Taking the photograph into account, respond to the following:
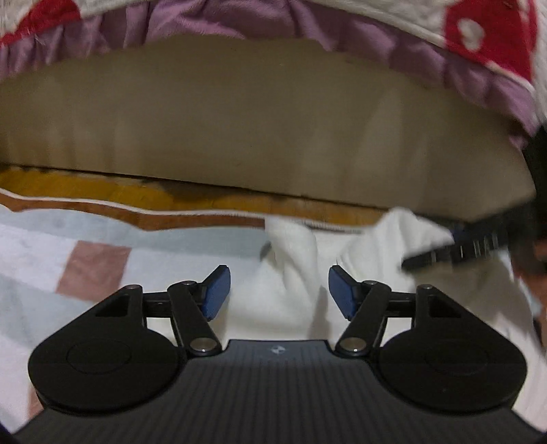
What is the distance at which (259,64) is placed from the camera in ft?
0.701

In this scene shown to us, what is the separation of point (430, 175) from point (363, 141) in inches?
4.80

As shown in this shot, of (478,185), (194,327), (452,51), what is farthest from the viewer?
(478,185)

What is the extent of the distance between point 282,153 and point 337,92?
9.1 cm

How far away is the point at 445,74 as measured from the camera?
21.0cm

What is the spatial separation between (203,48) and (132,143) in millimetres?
136

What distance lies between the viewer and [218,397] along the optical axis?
0.138 ft

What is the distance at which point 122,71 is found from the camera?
198 millimetres

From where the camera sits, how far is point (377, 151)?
283 millimetres

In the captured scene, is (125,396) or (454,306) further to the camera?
(454,306)

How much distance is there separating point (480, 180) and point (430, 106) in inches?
7.09

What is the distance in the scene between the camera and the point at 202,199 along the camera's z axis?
0.936 feet

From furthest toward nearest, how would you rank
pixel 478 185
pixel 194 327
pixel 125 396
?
pixel 478 185, pixel 194 327, pixel 125 396

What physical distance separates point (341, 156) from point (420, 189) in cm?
13.7

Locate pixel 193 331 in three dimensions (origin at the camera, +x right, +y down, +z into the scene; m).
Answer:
(-0.025, 0.036, 0.067)

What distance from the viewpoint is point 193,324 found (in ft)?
0.231

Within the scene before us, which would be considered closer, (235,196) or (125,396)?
(125,396)

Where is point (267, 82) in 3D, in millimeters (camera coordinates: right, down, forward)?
(-10, -127, 227)

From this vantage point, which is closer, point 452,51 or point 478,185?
point 452,51

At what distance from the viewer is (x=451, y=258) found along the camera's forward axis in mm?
179

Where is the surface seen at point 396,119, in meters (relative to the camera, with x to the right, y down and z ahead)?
(0.137, -0.107, 0.257)

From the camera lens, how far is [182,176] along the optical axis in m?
0.288

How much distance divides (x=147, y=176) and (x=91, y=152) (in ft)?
0.283
